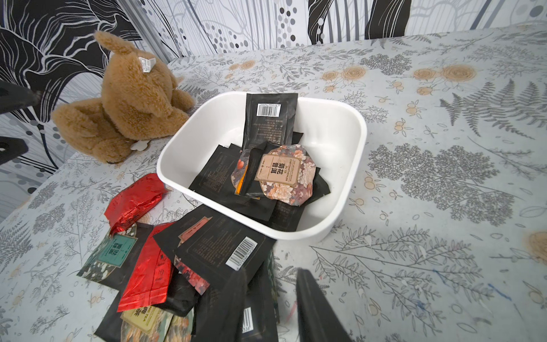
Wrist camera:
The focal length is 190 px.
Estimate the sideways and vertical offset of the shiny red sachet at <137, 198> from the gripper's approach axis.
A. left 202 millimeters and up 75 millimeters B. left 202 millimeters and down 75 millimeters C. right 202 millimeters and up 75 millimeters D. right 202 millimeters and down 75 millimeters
B
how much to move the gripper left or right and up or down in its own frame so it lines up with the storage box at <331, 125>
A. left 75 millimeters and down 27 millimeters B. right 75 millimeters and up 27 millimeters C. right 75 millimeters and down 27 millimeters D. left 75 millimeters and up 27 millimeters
B
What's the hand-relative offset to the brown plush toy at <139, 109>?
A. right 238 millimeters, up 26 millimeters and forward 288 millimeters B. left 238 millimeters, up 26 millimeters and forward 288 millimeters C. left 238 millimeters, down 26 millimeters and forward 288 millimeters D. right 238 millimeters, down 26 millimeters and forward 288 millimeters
B
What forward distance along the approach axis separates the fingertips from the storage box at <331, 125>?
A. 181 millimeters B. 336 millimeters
A
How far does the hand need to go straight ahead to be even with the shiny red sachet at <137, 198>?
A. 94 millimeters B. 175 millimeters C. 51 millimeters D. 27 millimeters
B
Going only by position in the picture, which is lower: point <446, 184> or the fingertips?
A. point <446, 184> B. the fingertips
B
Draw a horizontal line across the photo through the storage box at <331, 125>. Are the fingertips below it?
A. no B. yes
B
